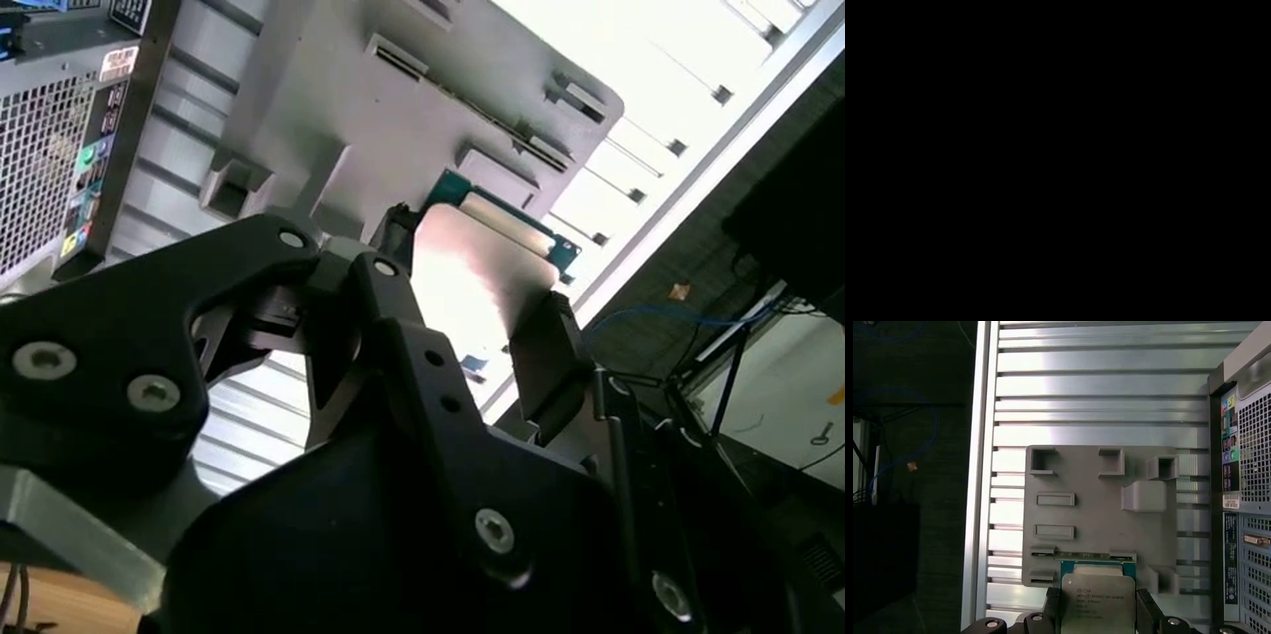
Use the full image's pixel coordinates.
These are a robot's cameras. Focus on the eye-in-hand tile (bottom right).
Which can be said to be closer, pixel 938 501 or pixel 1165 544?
pixel 1165 544

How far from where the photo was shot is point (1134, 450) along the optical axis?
371 millimetres

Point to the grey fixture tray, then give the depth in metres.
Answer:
(1094, 517), 0.368 metres

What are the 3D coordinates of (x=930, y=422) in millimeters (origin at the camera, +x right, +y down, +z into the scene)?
(-671, -295, 1303)

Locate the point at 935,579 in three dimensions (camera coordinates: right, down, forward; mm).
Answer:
(-608, 478, 1234)

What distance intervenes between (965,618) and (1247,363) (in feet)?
1.605

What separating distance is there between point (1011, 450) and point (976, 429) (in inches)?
2.69

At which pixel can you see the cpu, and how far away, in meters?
[1098, 592], 0.136 meters

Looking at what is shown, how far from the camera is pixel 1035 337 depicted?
406 mm

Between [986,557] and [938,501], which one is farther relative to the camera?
[938,501]

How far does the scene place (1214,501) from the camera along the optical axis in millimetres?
345

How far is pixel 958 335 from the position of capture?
4.322 feet

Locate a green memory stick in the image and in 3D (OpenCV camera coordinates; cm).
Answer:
[1081,553], at (2.7, 10.3, 36.4)

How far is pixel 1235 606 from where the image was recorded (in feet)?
1.083

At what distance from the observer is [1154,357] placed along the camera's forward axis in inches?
15.14

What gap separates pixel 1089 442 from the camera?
15.13 inches

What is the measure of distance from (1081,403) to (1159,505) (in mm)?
221

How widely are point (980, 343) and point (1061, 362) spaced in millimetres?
137

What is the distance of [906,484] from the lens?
4.242 feet

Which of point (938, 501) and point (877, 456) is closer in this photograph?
point (877, 456)
